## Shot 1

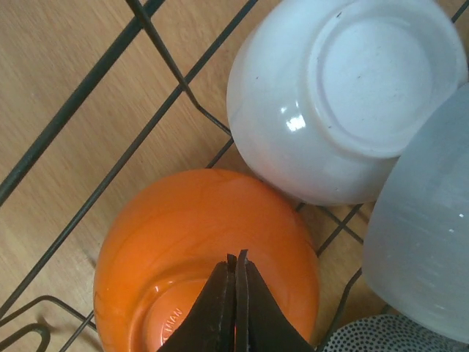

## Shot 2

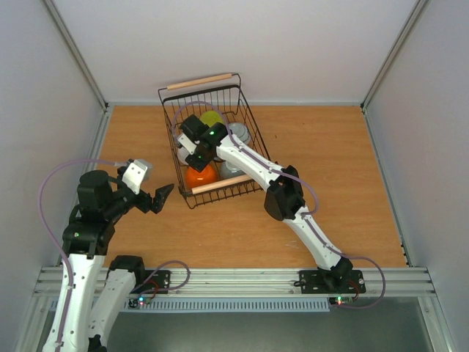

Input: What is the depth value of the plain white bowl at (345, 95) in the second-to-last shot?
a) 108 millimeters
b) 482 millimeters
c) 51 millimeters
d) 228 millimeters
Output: a) 108 millimeters
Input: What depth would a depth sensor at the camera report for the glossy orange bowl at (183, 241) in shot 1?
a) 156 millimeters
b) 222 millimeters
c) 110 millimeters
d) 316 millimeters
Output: c) 110 millimeters
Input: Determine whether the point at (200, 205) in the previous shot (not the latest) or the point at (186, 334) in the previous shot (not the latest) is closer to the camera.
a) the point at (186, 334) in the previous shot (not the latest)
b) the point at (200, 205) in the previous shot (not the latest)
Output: a) the point at (186, 334) in the previous shot (not the latest)
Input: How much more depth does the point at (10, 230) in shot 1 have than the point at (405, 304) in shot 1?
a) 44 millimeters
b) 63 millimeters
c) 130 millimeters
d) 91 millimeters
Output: b) 63 millimeters
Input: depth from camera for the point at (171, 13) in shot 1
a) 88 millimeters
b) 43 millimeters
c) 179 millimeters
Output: c) 179 millimeters
